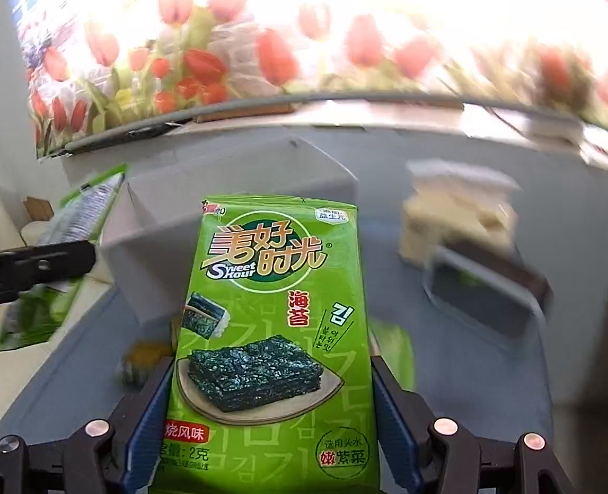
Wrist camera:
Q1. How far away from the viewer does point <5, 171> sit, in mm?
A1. About 919 mm from the camera.

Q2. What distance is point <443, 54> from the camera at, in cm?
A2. Point <443, 54> sits about 40.2 cm away.

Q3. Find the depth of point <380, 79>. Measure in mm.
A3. Point <380, 79> sits about 455 mm away.

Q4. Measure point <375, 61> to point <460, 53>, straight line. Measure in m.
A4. Straight line: 0.137 m.

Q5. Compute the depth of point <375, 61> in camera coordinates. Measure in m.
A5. The depth is 0.438 m.

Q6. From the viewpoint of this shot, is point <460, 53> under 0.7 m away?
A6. Yes

